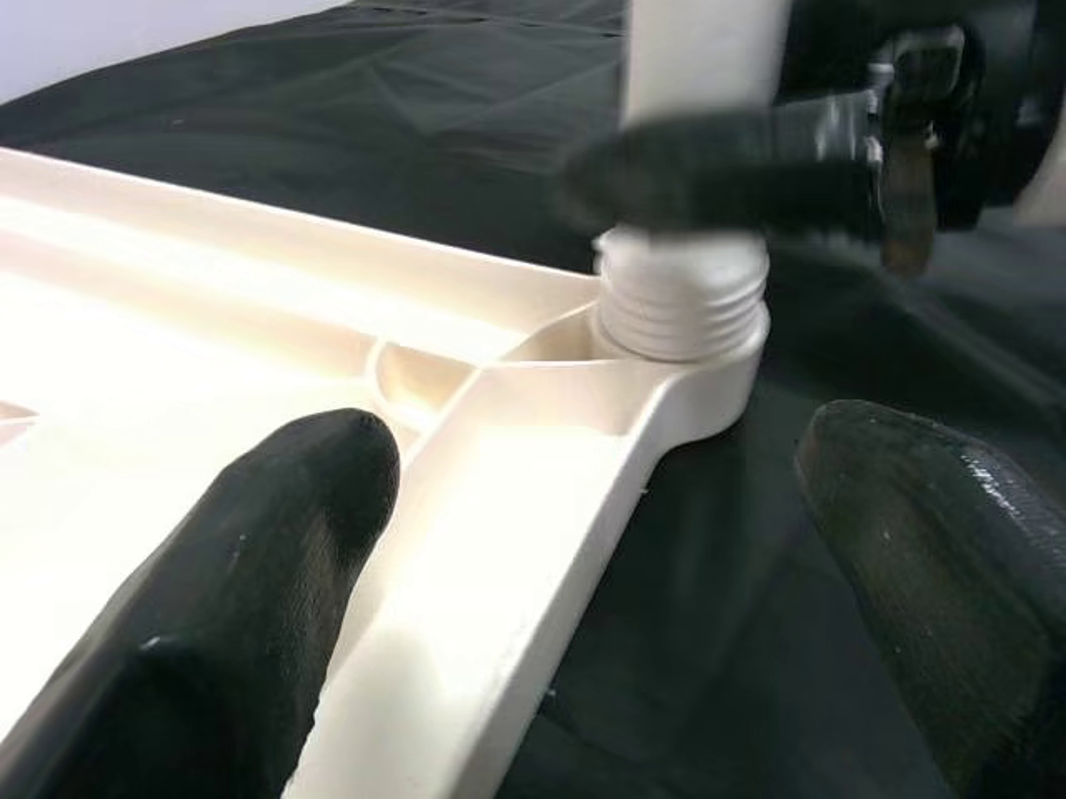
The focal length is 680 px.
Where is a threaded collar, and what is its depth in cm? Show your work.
Position in the image: (685, 300)
Endpoints: (598, 291), (763, 301)
Size in the image = sqrt((763 - 598)^2 + (301 - 291)^2) = 165 px
Actual size ≈ 4.3 cm
Depth = focal length * actual size / size in the image = 680 * 4.3 / 165 = 17.7 cm
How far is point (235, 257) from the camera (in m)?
0.262
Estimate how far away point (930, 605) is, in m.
0.071
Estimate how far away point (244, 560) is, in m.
0.061
